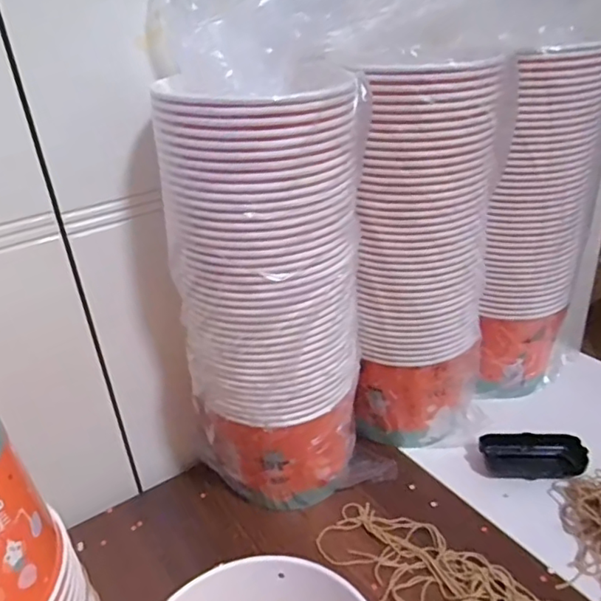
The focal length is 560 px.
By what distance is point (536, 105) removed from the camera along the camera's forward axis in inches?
22.03

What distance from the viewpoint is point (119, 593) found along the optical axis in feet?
1.729

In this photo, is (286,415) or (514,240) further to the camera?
(514,240)

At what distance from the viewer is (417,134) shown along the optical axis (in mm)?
486

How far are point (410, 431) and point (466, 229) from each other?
0.255m

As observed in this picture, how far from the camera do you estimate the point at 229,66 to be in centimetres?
43.0

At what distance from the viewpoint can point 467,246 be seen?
1.823 ft

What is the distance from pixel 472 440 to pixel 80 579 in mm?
452

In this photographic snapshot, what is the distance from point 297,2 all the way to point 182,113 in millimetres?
124

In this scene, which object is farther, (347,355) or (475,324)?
(475,324)

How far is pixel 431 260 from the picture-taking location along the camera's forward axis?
55.1cm

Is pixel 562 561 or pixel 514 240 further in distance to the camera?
pixel 514 240

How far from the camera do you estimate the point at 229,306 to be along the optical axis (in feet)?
1.555

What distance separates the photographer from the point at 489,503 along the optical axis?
0.600 meters

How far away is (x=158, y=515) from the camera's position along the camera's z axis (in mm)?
615

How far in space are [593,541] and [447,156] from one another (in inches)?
15.57

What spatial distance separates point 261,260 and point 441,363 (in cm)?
26.9

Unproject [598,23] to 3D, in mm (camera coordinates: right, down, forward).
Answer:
(458, -425, 857)

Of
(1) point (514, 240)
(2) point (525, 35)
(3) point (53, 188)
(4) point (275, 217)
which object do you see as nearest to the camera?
(4) point (275, 217)

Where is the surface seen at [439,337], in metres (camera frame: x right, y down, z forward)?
(0.148, 0.040, 0.593)

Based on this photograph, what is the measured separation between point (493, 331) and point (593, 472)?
0.187m

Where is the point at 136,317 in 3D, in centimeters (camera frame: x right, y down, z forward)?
(-17.4, 1.8, 59.2)

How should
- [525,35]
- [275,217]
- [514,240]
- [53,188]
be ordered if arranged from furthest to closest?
1. [514,240]
2. [525,35]
3. [53,188]
4. [275,217]
